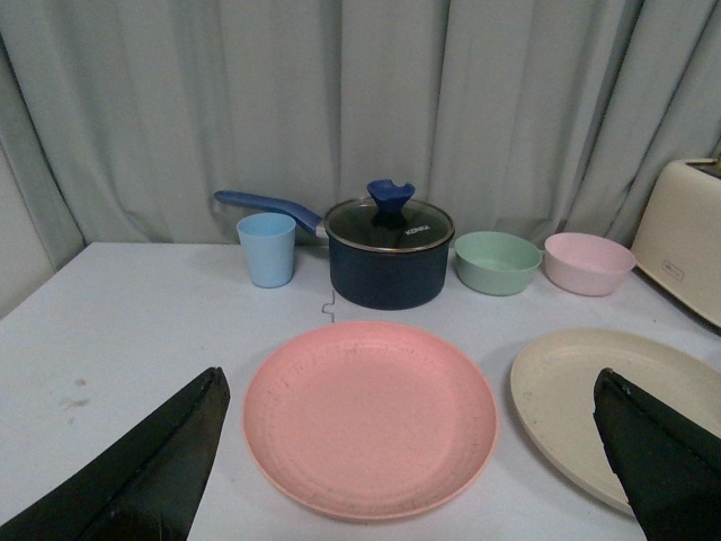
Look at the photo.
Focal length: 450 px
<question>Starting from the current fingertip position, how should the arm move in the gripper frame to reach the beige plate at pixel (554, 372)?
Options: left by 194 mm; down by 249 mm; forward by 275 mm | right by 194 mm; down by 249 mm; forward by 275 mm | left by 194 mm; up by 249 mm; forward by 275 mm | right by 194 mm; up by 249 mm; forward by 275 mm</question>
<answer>right by 194 mm; down by 249 mm; forward by 275 mm</answer>
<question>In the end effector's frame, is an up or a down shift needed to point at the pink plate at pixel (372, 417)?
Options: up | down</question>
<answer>down</answer>
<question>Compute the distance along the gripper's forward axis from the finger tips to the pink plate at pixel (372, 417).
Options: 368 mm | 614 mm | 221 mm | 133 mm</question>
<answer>221 mm</answer>
